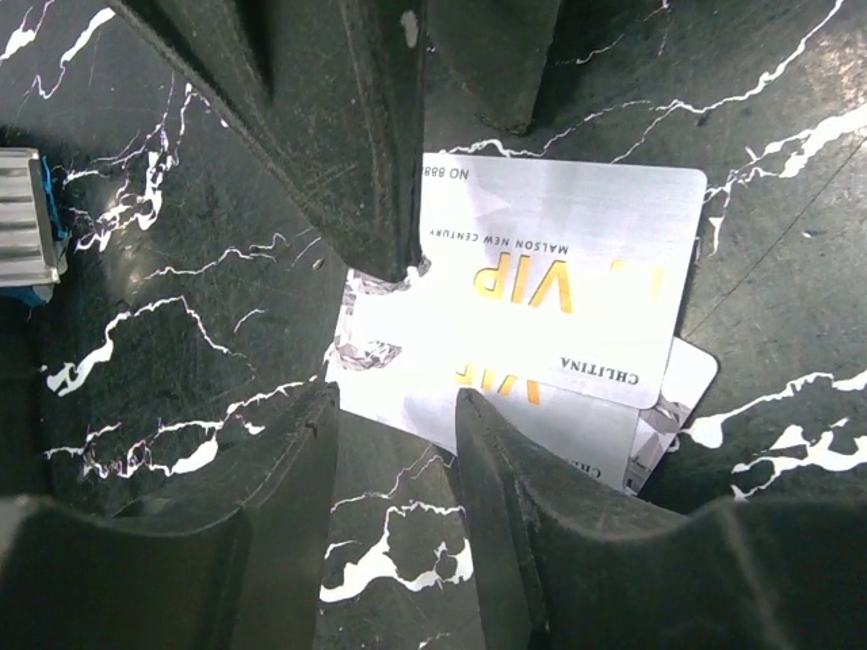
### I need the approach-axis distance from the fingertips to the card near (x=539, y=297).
~1.8 centimetres

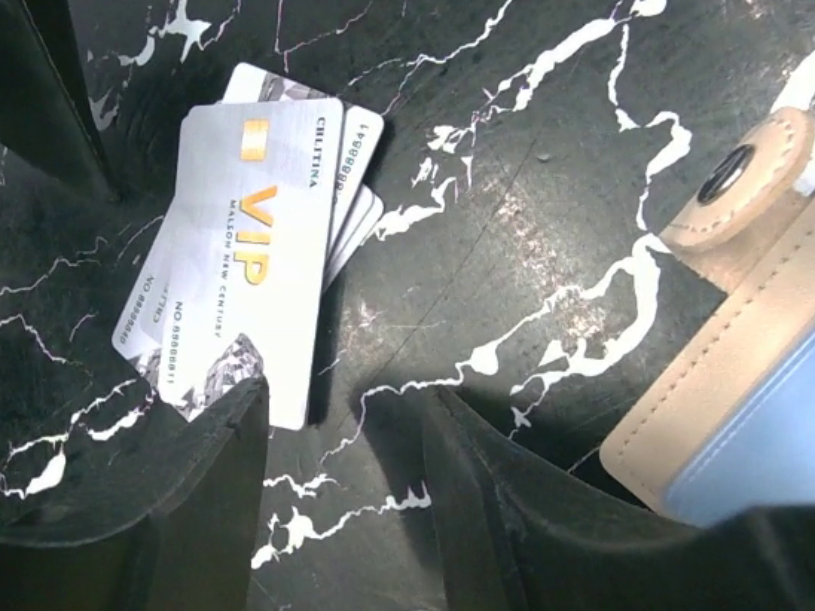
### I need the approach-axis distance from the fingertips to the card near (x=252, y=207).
~5.5 centimetres

